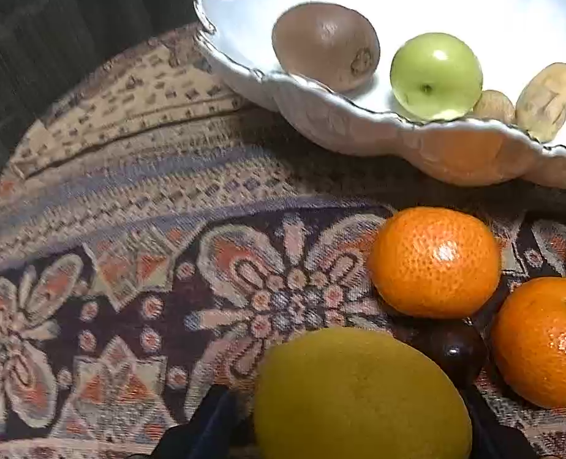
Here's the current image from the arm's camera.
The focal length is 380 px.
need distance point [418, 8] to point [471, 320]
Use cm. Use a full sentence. The direct distance between point [418, 8] and point [471, 320] works out to 25.4 centimeters.
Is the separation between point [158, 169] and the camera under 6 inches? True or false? false
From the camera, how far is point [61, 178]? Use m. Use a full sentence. Along the camera's viewing axis, point [61, 178] is 0.220 meters out.
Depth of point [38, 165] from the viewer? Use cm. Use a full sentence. Point [38, 165] appears at a camera distance of 23.8 centimeters.
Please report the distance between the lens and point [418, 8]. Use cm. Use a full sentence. From the viewpoint of this photo, point [418, 8] is 25.5 centimeters away.
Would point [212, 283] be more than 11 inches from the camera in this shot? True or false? false
